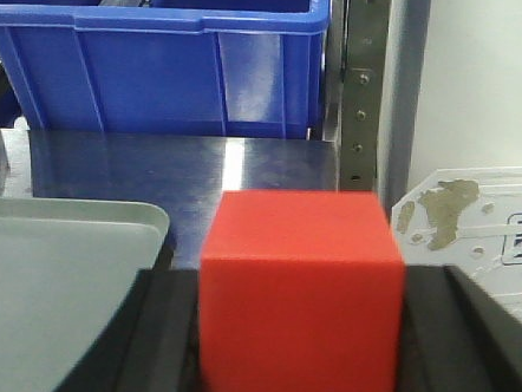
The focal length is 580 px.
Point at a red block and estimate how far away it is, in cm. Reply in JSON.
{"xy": [302, 272], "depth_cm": 9.2}
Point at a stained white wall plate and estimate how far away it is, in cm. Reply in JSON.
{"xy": [510, 224], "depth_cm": 88.6}
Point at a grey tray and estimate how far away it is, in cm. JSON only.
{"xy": [25, 278], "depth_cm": 42.8}
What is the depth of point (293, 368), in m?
0.101
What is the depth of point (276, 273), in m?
0.092
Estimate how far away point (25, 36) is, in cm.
56.4
